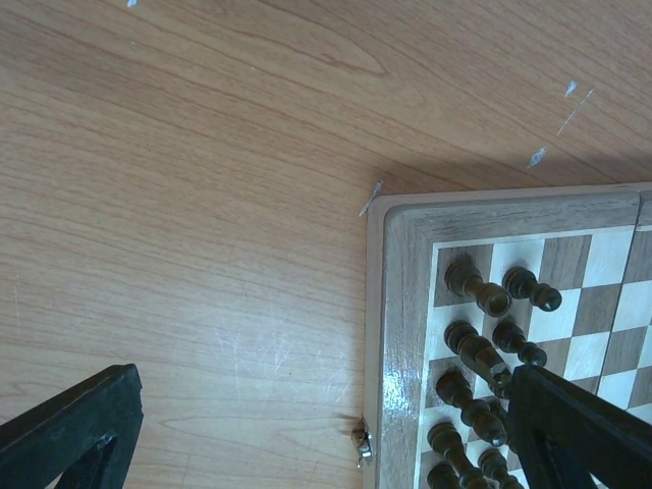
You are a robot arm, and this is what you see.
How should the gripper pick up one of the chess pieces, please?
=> Please grasp a single piece gently around its body and lift it straight up so that its neighbours are not knocked over.
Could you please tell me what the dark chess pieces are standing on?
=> The dark chess pieces are standing on a checkered chessboard.
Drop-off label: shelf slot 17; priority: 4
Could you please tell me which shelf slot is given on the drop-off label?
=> Shelf slot 17
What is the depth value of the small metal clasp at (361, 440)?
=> 23.0 centimetres
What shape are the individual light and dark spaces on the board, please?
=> They are square.
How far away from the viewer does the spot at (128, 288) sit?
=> 18.2 centimetres
